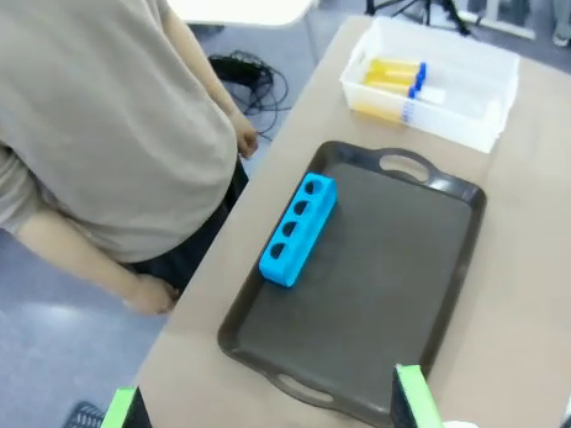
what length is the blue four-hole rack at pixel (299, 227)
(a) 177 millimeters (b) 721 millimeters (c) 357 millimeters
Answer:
(a) 177 millimeters
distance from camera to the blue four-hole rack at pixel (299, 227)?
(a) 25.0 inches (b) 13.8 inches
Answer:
(a) 25.0 inches
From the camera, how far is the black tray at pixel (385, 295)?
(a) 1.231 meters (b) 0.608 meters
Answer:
(b) 0.608 meters
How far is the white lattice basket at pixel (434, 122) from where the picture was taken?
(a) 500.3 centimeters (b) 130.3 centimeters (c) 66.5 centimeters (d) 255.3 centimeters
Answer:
(c) 66.5 centimeters
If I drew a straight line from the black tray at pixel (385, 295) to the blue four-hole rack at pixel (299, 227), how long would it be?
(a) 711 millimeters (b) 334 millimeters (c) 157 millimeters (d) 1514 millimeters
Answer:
(c) 157 millimeters
